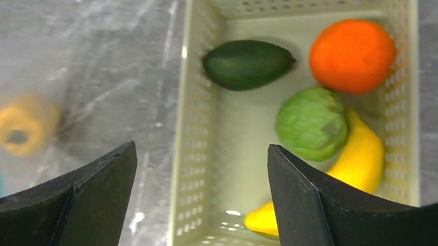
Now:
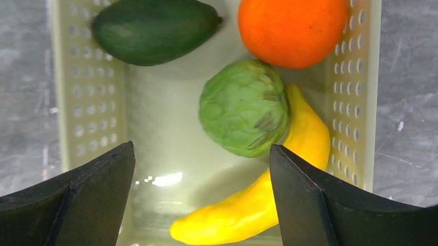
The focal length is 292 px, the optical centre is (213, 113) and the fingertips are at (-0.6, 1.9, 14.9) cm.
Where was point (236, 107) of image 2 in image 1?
[307, 115]
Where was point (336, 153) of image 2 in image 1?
[390, 167]
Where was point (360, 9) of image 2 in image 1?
[403, 50]
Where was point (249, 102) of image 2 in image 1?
[317, 111]
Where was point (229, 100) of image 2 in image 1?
[302, 110]
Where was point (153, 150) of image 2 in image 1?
[233, 159]
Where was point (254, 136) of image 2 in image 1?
[320, 137]
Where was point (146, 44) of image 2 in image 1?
[242, 72]
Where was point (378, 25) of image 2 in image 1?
[417, 60]
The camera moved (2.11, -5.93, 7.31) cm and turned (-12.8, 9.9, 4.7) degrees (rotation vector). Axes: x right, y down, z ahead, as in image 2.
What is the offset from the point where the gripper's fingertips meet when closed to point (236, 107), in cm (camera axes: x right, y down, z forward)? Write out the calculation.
Same point in image 1: (307, 115)
Lens distortion: small
Corrected for the turn = (307, 115) rotated by (12.8, -9.9, -4.7) degrees = (252, 44)
Shift in y = 44 - 107 = -63 px
Pixels from centre = 44 - 113 = -69 px
Depth = (focal length * move down - pixels from centre * move ahead) / shift = (292 * (-5.93) - (-69) * 7.31) / (-63) = (-1731.56 - (-504.39)) / (-63) = -1227.17 / (-63) = 19.5 cm
Right of the camera = (x - centre x) * depth / focal length = (236 - 213) * 19.5 / 292 = 1.5 cm
Down from the camera = (y - centre y) * depth / focal length = (107 - 113) * 19.5 / 292 = -0.4 cm
From the fingertips = (right, down, depth) - fingertips = (1.5, -0.4, 19.5) - (-0.6, 1.9, 14.9) = (2.1, -2.3, 4.6) cm
Between the fingers? no
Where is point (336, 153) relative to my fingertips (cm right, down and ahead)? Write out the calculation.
Same point in image 1: (390, 167)
Lens distortion: small
Corrected for the turn = (390, 167) rotated by (12.8, -9.9, -4.7) degrees = (326, 88)
Shift in y = 88 - 153 = -65 px
Pixels from centre = 88 - 113 = -25 px
Depth = (focal length * move down - pixels from centre * move ahead) / shift = (292 * (-5.93) - (-25) * 7.31) / (-65) = (-1731.56 - (-182.75)) / (-65) = -1548.81 / (-65) = 23.8 cm
Right of the camera = (x - centre x) * depth / focal length = (336 - 213) * 23.8 / 292 = 10.0 cm
Down from the camera = (y - centre y) * depth / focal length = (153 - 113) * 23.8 / 292 = 3.3 cm
From the fingertips = (right, down, depth) - fingertips = (10.0, 3.3, 23.8) - (-0.6, 1.9, 14.9) = (10.6, 1.4, 8.9) cm
Between the fingers? no
